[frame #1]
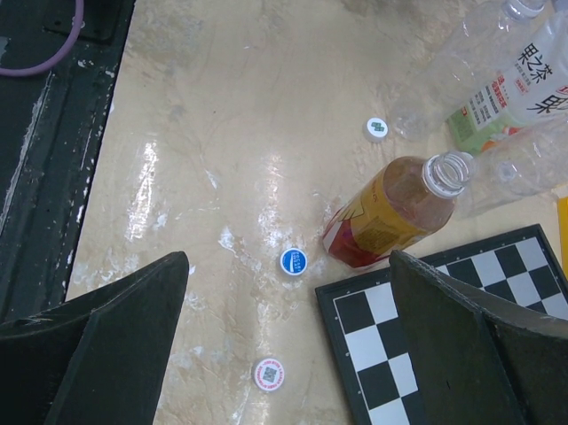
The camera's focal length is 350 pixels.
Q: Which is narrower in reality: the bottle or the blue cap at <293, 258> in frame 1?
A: blue cap
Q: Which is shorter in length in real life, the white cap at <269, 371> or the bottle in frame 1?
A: white cap
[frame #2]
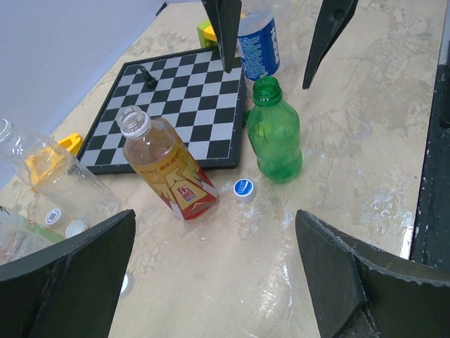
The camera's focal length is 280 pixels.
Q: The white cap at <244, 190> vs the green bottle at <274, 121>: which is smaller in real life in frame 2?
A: white cap
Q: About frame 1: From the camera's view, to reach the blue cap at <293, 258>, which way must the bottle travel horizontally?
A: left
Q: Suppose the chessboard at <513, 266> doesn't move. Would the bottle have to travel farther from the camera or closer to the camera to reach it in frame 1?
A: farther
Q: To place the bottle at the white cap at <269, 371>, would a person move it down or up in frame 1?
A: down
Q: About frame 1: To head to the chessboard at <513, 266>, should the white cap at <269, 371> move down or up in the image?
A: up
